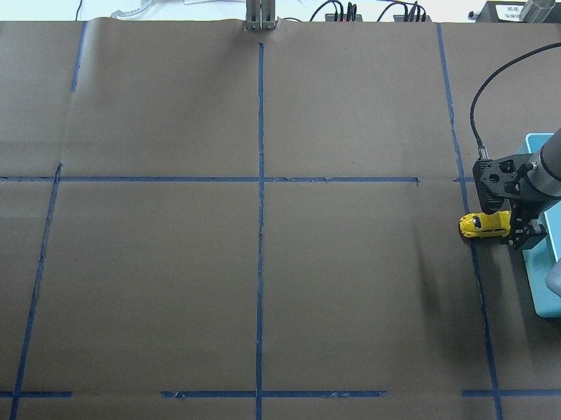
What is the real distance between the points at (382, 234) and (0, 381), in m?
0.71
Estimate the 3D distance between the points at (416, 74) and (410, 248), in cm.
40.4
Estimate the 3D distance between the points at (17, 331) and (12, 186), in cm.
28.8
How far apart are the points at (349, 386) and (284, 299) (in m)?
0.18
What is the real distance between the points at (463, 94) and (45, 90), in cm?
89.2
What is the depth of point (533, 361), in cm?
78.6
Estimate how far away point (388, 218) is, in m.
0.87
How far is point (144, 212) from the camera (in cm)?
86.9
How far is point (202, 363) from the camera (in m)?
0.77
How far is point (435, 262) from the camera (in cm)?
84.4
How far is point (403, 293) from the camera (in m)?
0.82
